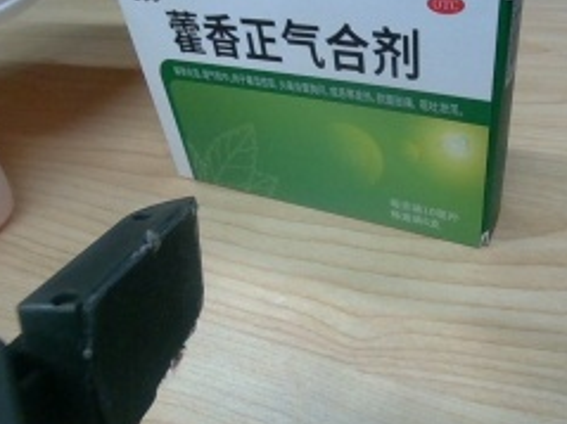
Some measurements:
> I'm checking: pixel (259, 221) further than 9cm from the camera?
Yes
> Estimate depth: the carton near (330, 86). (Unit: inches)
About 6.7in
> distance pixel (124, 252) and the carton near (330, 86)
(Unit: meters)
About 0.111m
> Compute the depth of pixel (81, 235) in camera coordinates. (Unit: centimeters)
About 22.1cm
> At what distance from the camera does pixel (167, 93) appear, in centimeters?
About 21.5cm
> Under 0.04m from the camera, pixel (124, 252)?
No
